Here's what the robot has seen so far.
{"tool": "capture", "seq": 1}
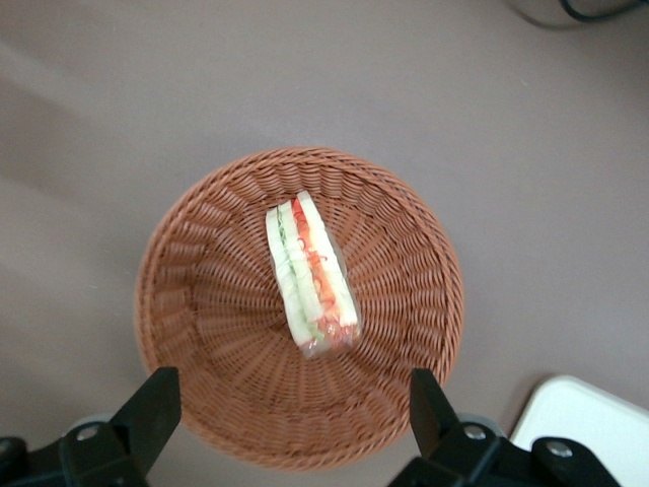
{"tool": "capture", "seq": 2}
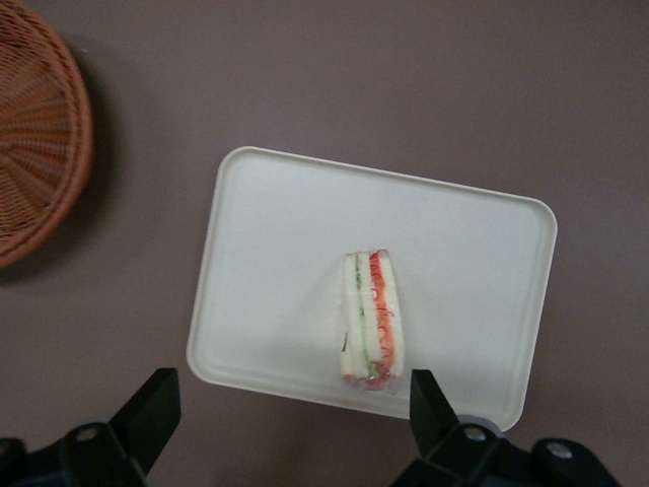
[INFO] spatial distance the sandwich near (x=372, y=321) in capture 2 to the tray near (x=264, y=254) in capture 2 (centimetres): 14.4
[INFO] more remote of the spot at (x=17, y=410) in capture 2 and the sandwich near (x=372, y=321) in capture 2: spot at (x=17, y=410) in capture 2
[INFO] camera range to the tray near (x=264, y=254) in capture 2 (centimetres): 44.0
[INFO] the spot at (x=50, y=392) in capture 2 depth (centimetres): 44.6
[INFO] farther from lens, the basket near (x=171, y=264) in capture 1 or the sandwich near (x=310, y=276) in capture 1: basket
